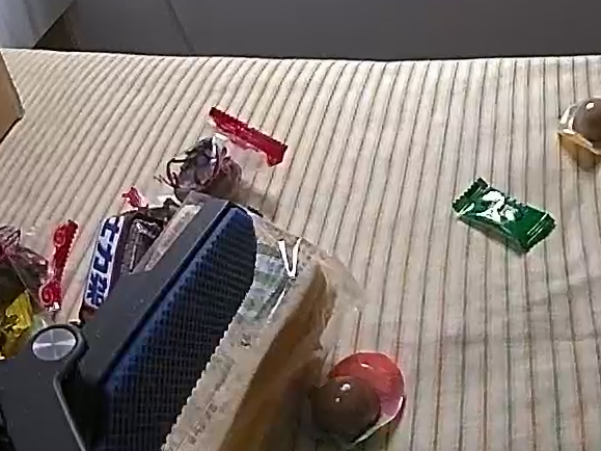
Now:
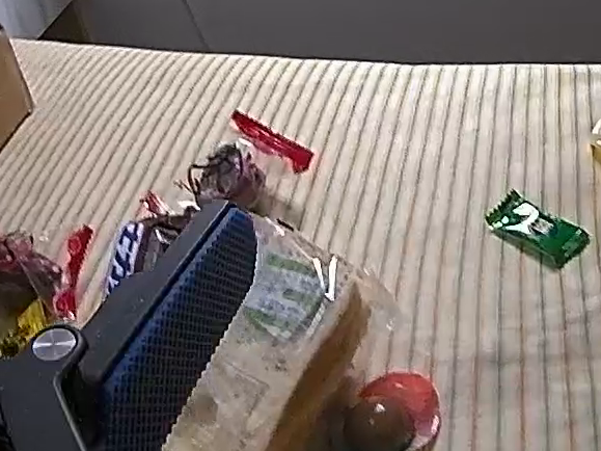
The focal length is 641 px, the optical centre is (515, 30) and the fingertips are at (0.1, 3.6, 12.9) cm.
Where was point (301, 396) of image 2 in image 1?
[266, 372]
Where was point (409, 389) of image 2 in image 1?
[375, 369]
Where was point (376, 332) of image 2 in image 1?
[342, 314]
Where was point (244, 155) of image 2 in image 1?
[219, 148]
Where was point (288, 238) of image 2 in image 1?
[258, 225]
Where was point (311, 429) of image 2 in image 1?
[277, 405]
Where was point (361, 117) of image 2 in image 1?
[335, 112]
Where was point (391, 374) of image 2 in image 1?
[358, 355]
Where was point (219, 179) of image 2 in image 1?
[196, 172]
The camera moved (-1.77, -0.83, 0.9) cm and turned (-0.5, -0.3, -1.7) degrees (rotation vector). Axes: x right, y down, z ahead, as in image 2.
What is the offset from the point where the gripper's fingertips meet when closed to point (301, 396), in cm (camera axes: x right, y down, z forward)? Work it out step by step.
Match in image 1: (266, 372)
Lens distortion: too large to triangulate
Estimated depth: about 18.7 cm
Right of the camera: about -7.5 cm
Down from the camera: about 12.7 cm
Offset = (right, down, depth) - fingertips = (-7.5, 12.7, 18.7) - (0.1, 3.6, 12.9) = (-7.6, 9.1, 5.8) cm
Between the fingers? no
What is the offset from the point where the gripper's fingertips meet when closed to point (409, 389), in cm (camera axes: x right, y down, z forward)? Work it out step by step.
Match in image 1: (375, 369)
Lens distortion: too large to triangulate
Estimated depth: about 22.1 cm
Right of the camera: about -4.2 cm
Down from the camera: about 14.1 cm
Offset = (right, down, depth) - fingertips = (-4.2, 14.1, 22.1) - (0.1, 3.6, 12.9) = (-4.3, 10.5, 9.2) cm
Between the fingers? no
